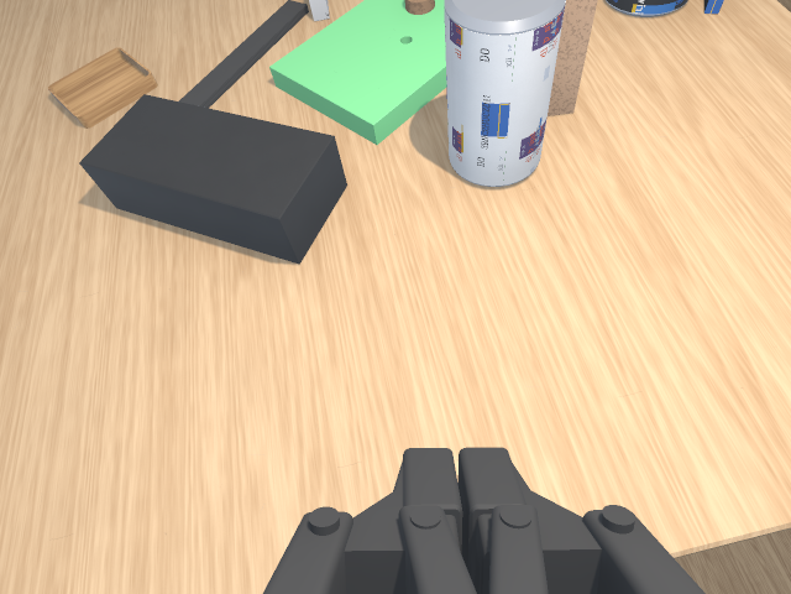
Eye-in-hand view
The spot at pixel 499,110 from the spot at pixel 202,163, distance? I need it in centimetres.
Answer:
19.5 cm
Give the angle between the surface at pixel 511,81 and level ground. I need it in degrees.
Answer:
90 degrees
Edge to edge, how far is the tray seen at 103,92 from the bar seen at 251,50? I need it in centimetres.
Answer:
4.4 cm
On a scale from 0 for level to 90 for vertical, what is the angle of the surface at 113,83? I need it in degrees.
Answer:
0 degrees
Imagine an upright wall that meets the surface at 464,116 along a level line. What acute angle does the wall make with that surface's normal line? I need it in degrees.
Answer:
90 degrees
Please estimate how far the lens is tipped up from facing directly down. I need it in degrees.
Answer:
32 degrees
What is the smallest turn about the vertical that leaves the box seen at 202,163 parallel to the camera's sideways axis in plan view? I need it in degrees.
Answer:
23 degrees
